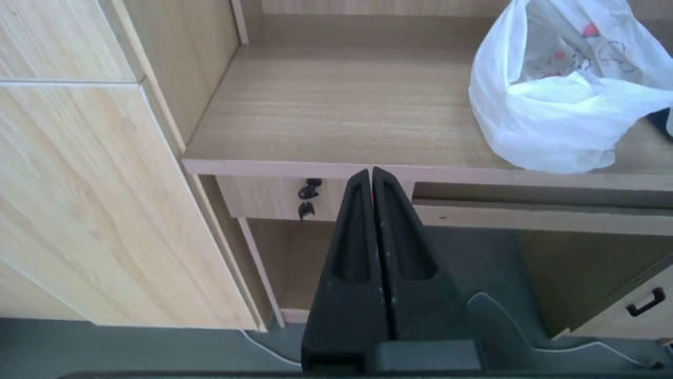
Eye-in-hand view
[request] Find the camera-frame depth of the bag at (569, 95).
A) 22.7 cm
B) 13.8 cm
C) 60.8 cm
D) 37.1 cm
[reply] D
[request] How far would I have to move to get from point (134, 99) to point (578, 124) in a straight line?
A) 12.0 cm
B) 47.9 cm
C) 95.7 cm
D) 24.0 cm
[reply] B
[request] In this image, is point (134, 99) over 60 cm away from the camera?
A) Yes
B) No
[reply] B
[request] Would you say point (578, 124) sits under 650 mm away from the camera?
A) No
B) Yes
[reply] B
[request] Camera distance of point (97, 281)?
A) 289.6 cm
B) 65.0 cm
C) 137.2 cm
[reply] B
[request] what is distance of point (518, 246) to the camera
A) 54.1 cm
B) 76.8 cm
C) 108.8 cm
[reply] C
